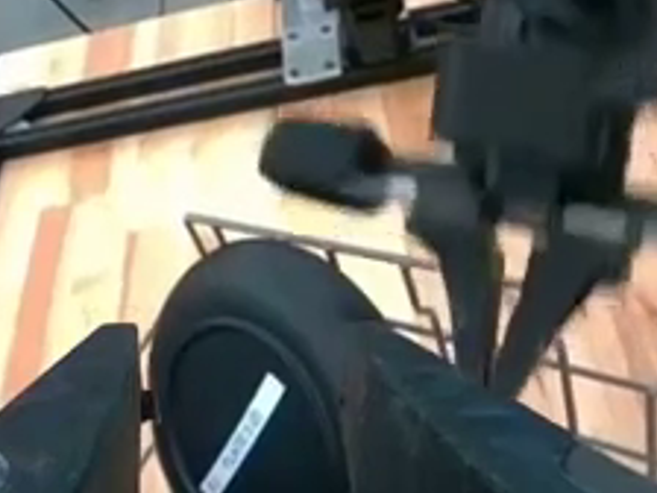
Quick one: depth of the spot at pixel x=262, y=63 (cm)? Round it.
88 cm
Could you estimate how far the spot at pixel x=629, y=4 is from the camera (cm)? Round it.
32 cm
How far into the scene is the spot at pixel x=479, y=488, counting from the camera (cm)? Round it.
7 cm
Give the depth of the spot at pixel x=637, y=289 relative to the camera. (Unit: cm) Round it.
66 cm
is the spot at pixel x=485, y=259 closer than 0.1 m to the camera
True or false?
false
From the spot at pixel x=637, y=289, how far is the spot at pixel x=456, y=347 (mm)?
339 mm
